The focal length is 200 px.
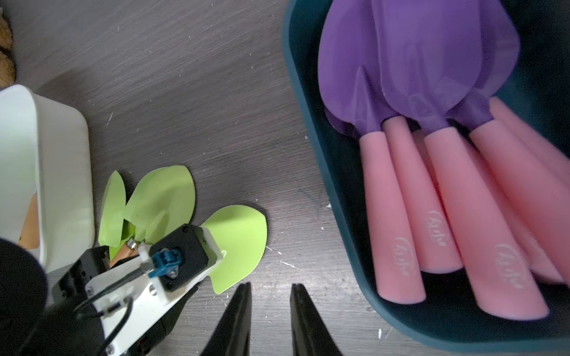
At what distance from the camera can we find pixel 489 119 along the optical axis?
0.133 m

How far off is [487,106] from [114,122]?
414 millimetres

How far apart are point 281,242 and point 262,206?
41 mm

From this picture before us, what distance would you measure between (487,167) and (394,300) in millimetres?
103

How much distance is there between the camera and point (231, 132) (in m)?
0.231

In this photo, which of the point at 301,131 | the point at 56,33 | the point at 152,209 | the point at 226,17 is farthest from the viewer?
the point at 56,33

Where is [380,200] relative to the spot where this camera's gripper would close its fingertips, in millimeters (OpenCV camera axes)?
(70, -38, 38)

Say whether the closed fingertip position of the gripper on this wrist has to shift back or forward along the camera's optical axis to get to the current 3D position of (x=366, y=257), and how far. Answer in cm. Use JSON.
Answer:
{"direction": "forward", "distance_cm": 4.5}

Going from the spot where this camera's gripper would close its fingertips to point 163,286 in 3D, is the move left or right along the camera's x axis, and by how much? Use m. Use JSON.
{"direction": "left", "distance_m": 0.074}

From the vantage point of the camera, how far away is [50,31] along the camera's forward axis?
347mm

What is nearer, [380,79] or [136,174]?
[380,79]

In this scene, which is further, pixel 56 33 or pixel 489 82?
pixel 56 33

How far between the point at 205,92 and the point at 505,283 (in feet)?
0.955

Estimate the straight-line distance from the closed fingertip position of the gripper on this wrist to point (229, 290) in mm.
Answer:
165

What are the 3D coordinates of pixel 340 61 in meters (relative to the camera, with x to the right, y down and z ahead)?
(0.049, -0.082, 0.149)

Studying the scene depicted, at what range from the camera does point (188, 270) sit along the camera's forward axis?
0.445ft

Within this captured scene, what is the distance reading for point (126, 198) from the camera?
11.32 inches

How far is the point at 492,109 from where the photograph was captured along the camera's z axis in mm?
136

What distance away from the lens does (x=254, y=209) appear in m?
0.220

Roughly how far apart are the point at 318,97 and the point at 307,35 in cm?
4.6

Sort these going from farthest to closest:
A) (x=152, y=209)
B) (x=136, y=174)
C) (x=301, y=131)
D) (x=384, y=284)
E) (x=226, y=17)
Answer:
(x=136, y=174), (x=152, y=209), (x=226, y=17), (x=301, y=131), (x=384, y=284)

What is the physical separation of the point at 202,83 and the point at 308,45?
0.459ft

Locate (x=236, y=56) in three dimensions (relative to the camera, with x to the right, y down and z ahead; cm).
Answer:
(-4.4, -13.2, 22.9)

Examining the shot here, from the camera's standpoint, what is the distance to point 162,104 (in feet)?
0.870

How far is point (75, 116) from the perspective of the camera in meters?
0.294

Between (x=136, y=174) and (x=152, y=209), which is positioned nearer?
(x=152, y=209)

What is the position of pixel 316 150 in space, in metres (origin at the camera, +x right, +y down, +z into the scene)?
(0.028, -0.019, 0.136)
